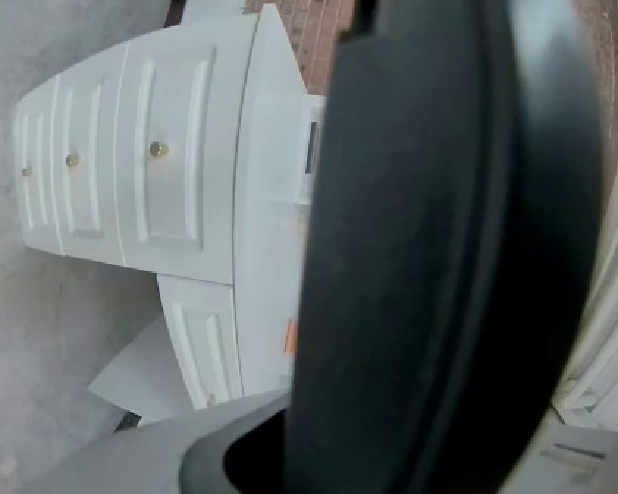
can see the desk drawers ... Yes
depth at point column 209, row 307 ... 0.341 metres
